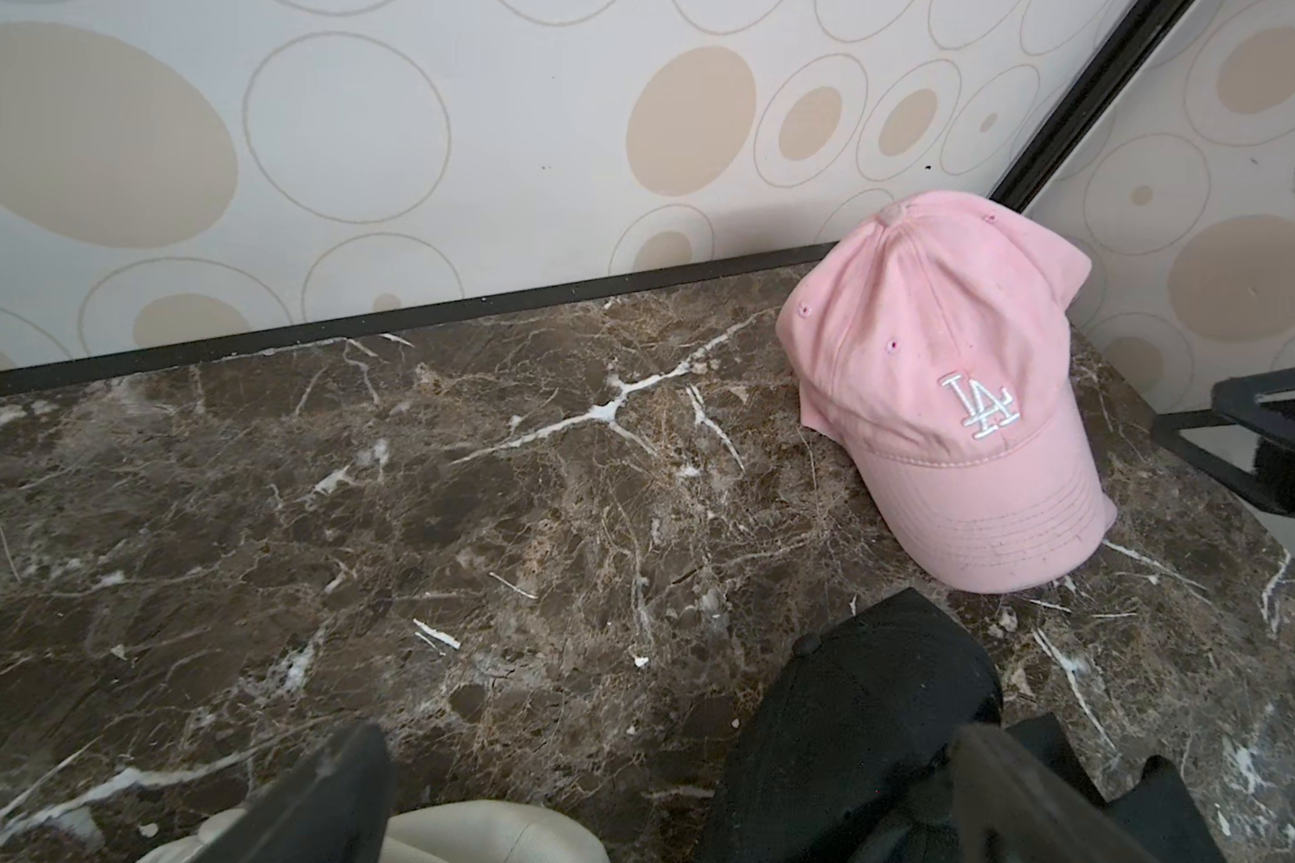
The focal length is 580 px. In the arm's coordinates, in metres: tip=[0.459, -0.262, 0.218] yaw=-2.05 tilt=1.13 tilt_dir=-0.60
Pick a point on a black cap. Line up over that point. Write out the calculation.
Black cap: at (866, 705)
Spot straight below the gripper: (560, 834)
Offset right in the image ≈ 0.122 m
Offset up in the image ≈ 0.043 m
Image right, in the arm's axes = (cos(yaw), sin(yaw)) = (cos(-2.05), sin(-2.05)) = (-0.461, -0.887)
Image up, in the arm's axes = (-sin(yaw), cos(yaw)) = (0.887, -0.461)
Move = offset right * image right + offset up * image up = 0.122 * (-0.461, -0.887) + 0.043 * (0.887, -0.461) = (-0.018, -0.128) m
Target = tip + move = (0.459, -0.262) + (-0.018, -0.128) = (0.441, -0.390) m
Length of the move = sqrt((-0.018)^2 + (-0.128)^2) = 0.129 m
Already lined up (within 0.02 m)? 0.129 >= 0.02, so no
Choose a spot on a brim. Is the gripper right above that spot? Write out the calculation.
Brim: at (998, 525)
Spot straight below the gripper: (560, 834)
Offset right in the image ≈ 0.239 m
Offset up in the image ≈ 0.145 m
Image right, in the arm's axes = (cos(yaw), sin(yaw)) = (cos(-2.05), sin(-2.05)) = (-0.461, -0.887)
Image up, in the arm's axes = (-sin(yaw), cos(yaw)) = (0.887, -0.461)
Move = offset right * image right + offset up * image up = 0.239 * (-0.461, -0.887) + 0.145 * (0.887, -0.461) = (0.018, -0.279) m
Target = tip + move = (0.459, -0.262) + (0.018, -0.279) = (0.477, -0.541) m
Length of the move = sqrt(0.018^2 + (-0.279)^2) = 0.280 m
Lined up (within 0.02 m)? 0.280 >= 0.02, so no
